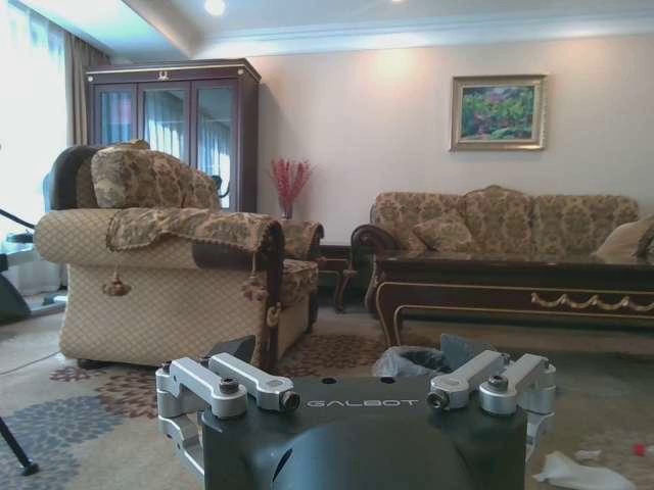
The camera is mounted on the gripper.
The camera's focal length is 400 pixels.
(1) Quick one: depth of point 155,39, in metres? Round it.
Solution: 3.5
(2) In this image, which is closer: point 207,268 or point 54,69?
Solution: point 207,268
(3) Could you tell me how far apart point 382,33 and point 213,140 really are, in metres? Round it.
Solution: 1.8
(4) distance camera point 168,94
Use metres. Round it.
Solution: 3.5
